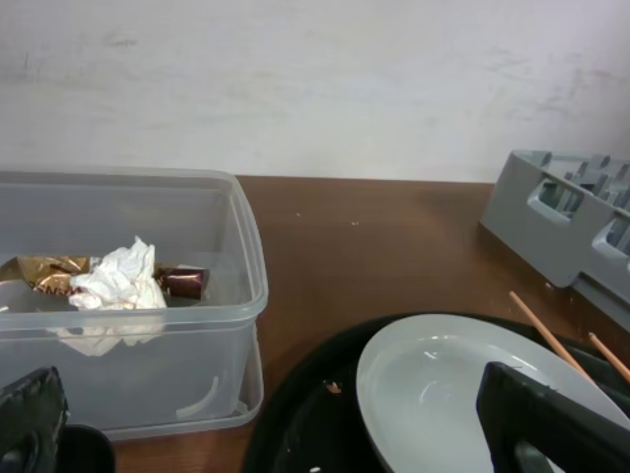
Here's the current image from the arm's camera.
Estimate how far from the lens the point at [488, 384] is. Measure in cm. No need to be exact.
10 cm
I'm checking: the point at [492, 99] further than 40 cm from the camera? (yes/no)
yes
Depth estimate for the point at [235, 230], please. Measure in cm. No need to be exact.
31 cm
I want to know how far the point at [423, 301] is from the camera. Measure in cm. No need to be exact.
43 cm
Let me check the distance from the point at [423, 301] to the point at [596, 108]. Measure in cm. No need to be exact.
55 cm
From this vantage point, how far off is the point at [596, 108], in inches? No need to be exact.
29 in
